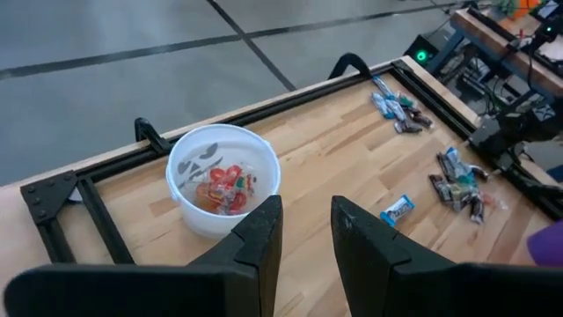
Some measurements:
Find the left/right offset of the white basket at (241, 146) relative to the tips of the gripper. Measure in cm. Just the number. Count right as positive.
-7.6

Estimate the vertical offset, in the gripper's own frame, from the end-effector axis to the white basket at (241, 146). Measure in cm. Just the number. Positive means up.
-7.5

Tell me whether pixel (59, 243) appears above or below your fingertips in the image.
below

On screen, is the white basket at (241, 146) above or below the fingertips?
above

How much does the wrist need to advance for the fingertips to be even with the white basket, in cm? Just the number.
32.7

